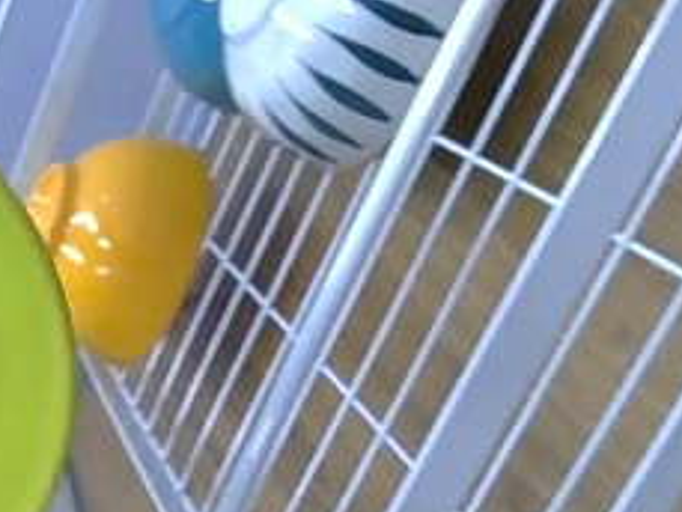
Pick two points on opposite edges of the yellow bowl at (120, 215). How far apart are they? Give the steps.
Real size: about 8.5 cm
Edges: (101, 148), (168, 323)
Size in the image = sqrt((168 - 101)^2 + (323 - 148)^2) = 187 px
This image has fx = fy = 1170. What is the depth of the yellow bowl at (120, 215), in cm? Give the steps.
Depth = focal length * real size / size in the image = 1170 * 8.5 / 187 = 53.2 cm
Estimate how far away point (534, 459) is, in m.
0.362
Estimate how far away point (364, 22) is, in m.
0.361
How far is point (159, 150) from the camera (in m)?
0.533
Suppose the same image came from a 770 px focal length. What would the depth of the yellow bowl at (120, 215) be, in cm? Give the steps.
Depth = focal length * real size / size in the image = 770 * 8.5 / 187 = 35.0 cm
